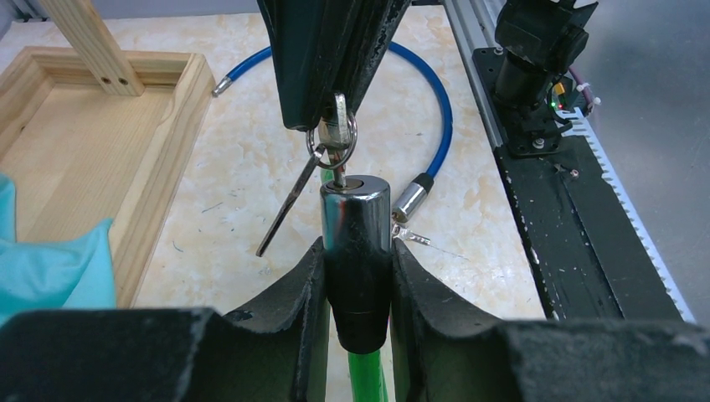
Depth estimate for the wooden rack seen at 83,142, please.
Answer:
17.5 in
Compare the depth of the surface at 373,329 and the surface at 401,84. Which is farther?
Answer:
The surface at 401,84
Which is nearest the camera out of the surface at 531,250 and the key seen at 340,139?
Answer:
The key seen at 340,139
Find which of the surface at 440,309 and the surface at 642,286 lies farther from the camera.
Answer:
The surface at 642,286
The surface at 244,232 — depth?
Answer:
15.2 in
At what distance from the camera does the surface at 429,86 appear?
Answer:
19.7 in
